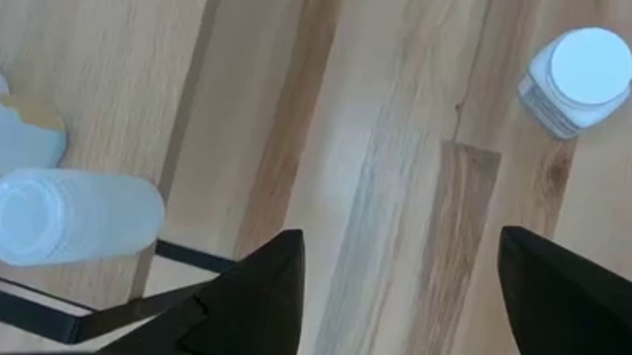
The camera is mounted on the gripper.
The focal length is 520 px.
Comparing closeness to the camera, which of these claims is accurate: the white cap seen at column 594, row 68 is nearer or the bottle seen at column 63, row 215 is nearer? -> the bottle is nearer
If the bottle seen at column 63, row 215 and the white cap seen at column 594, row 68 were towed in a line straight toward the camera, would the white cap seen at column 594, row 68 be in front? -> no
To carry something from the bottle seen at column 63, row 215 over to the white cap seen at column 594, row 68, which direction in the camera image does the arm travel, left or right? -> right
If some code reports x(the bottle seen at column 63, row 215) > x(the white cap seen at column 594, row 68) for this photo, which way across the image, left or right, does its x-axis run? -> left
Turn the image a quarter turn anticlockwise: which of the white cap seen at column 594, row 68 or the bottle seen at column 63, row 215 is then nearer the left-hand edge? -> the white cap
